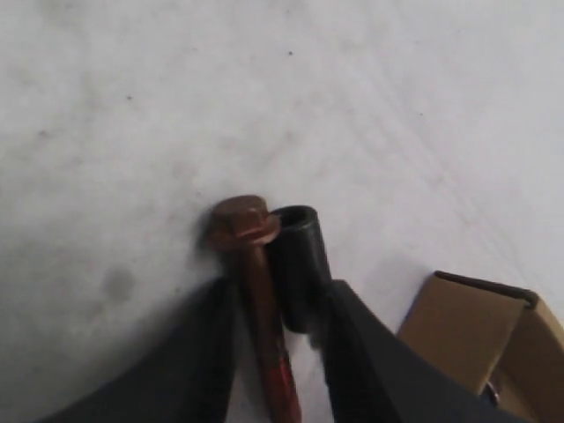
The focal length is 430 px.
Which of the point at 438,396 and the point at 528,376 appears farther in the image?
the point at 528,376

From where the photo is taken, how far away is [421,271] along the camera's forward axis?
171mm

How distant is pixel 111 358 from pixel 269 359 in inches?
1.58

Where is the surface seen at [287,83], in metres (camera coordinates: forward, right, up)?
(0.130, 0.001, 0.033)

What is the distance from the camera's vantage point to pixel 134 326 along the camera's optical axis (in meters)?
0.11

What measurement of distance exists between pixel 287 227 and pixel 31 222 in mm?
59

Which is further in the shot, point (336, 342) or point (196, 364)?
point (336, 342)

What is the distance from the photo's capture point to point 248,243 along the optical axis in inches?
4.20

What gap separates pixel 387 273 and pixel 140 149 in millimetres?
100

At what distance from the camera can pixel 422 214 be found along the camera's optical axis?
0.17m

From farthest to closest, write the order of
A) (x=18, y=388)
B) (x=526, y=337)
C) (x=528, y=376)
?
(x=528, y=376) > (x=526, y=337) > (x=18, y=388)

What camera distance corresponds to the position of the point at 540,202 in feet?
0.73

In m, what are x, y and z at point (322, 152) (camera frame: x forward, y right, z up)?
(0.140, 0.013, 0.013)

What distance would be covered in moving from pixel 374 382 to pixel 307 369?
0.07 metres

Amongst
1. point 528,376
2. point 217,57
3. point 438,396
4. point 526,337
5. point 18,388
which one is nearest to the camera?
point 438,396

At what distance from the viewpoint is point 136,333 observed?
110 mm

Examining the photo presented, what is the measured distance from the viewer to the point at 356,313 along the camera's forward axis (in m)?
0.10

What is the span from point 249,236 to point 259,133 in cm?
3.4

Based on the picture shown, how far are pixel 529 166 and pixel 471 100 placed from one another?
0.187 ft

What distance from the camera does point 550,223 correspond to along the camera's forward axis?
0.751 feet

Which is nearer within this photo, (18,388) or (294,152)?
(18,388)

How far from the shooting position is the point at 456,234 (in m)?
0.18

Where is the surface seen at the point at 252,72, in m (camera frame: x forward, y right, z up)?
(0.123, -0.009, 0.034)
